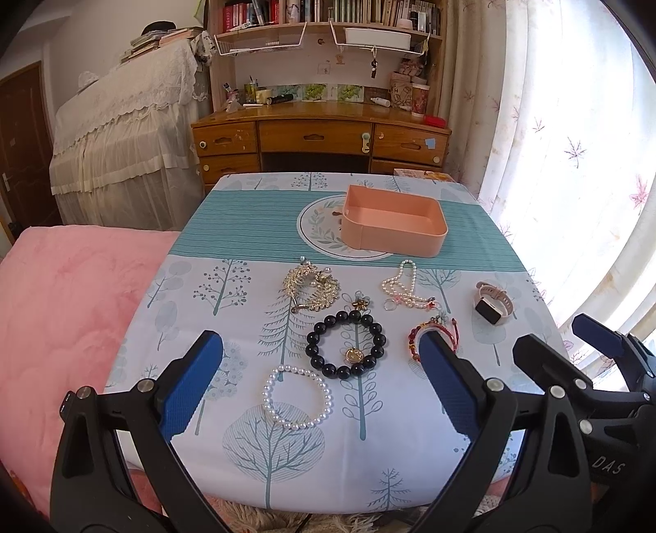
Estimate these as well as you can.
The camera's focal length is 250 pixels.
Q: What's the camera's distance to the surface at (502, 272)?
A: 357 millimeters
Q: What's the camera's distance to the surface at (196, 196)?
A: 1211 millimeters
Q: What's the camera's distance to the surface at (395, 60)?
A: 1078 millimeters
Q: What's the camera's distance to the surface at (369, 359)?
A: 249 millimeters
